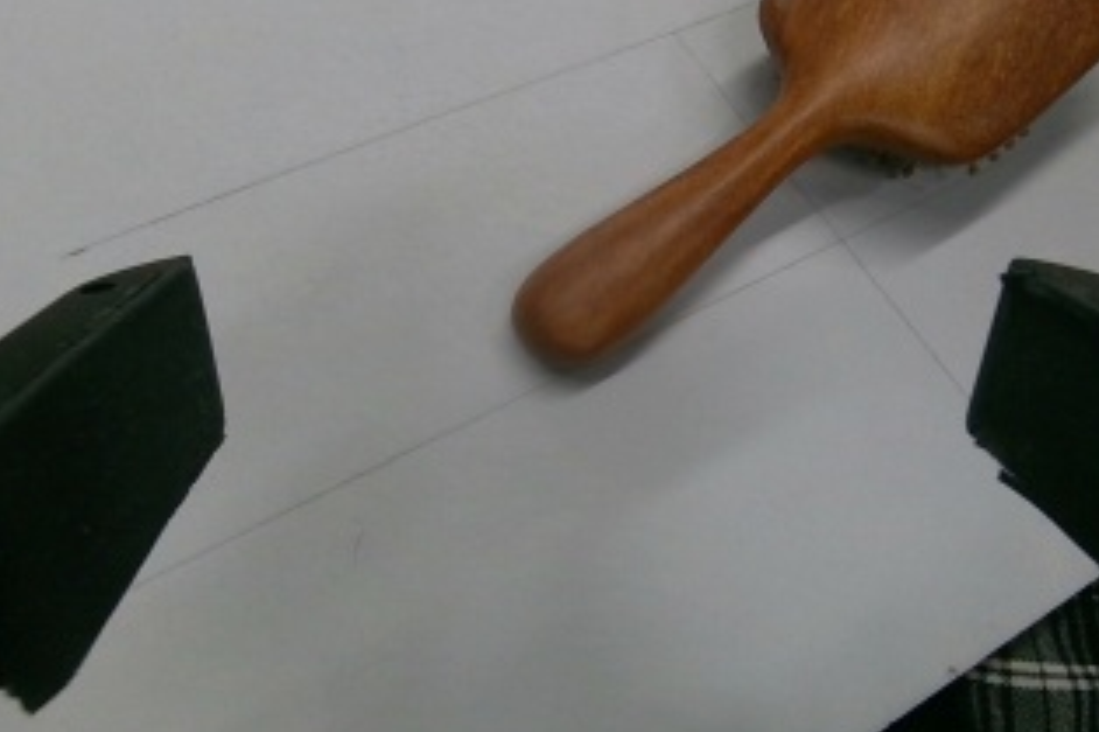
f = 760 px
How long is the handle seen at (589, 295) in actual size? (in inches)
4.0 inches.

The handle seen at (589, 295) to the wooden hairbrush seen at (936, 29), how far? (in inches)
4.8 inches.

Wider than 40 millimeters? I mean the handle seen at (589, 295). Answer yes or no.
No.

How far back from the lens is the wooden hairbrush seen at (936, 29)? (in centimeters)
20.5 centimeters.

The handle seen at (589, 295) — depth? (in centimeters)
19.1 centimeters.

